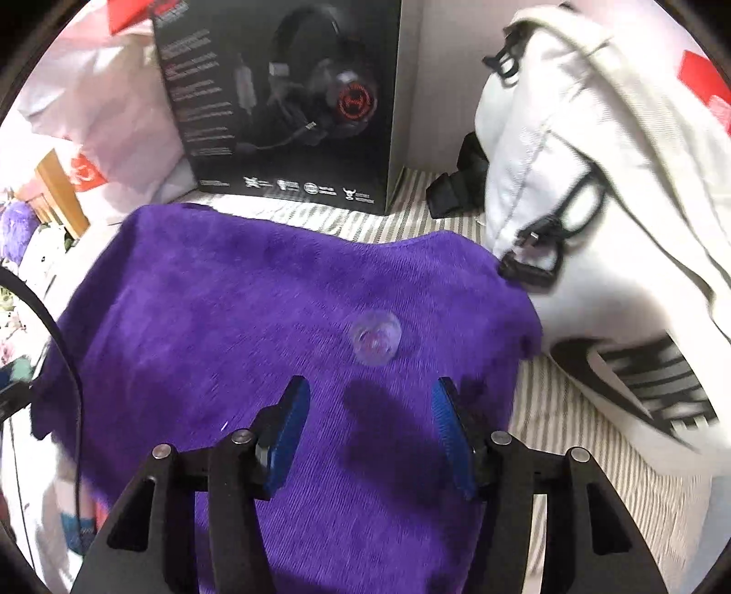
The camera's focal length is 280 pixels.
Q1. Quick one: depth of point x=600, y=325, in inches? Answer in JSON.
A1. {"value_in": 4.0}

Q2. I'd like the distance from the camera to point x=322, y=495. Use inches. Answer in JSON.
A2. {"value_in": 4.6}

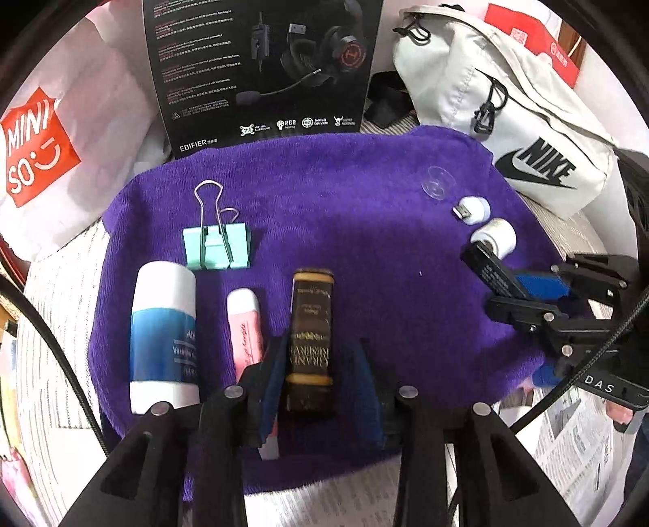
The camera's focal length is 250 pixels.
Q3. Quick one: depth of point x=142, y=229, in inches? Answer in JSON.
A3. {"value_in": 5.5}

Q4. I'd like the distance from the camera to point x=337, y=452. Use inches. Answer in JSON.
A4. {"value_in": 3.9}

